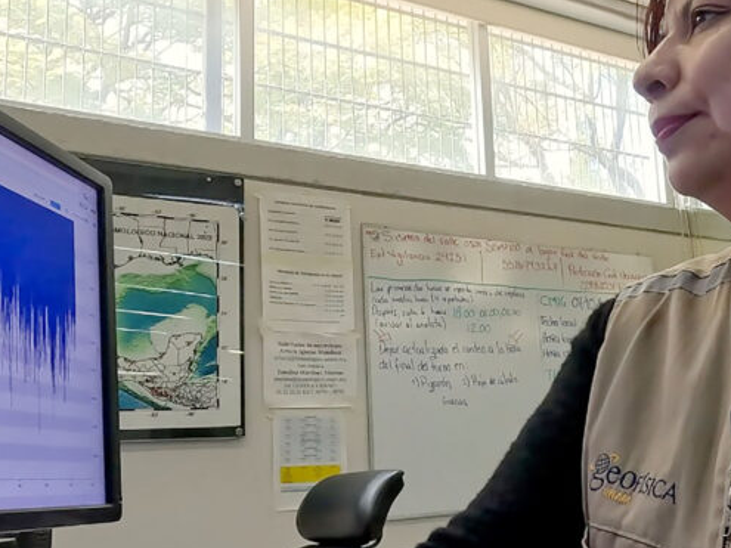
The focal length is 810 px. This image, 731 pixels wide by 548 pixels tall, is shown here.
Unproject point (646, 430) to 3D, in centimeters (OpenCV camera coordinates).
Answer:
(23, 13, 65)

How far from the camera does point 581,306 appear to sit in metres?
3.08

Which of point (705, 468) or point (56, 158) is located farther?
point (56, 158)

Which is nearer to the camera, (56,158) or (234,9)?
(56,158)

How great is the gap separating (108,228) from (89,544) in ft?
5.15

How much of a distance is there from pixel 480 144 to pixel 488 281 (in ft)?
1.90

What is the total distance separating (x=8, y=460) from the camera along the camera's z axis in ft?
2.35

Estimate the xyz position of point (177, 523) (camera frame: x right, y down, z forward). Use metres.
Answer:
(-0.53, 0.71, 2.34)

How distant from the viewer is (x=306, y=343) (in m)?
2.61

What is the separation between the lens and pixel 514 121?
3.26 metres

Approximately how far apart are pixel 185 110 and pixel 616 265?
5.75 ft

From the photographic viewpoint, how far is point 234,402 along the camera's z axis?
8.09ft

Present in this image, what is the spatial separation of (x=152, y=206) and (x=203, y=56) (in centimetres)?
59

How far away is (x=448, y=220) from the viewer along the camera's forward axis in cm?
293

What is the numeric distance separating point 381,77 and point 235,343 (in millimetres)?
1179

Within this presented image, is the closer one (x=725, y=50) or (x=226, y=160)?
(x=725, y=50)

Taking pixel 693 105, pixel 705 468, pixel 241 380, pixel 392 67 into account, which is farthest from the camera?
pixel 392 67

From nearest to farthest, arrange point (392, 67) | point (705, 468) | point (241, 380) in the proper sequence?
point (705, 468) < point (241, 380) < point (392, 67)

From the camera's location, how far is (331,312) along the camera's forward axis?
8.73 feet

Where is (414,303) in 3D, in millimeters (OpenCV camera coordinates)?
(173, 103, 2792)

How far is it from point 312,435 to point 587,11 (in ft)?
6.88

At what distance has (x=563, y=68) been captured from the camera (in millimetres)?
3468

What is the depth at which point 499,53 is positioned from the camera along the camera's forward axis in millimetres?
3307
